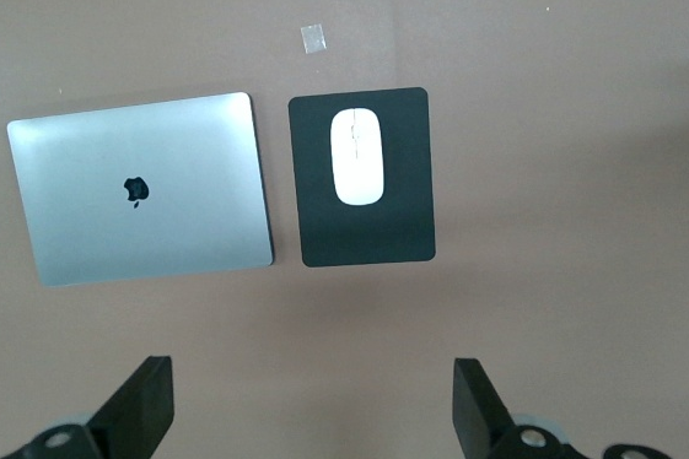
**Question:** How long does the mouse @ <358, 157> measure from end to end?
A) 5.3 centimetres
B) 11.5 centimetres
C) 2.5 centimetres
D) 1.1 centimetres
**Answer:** B)

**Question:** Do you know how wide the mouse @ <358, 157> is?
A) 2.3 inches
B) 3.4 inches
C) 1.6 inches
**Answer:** A)

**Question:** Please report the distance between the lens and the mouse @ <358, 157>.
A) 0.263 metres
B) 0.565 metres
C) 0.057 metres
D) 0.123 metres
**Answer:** B)

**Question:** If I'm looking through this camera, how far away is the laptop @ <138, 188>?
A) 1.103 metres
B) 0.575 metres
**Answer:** B)

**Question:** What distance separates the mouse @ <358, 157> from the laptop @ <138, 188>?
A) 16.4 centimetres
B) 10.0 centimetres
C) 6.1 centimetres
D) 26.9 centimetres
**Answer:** D)

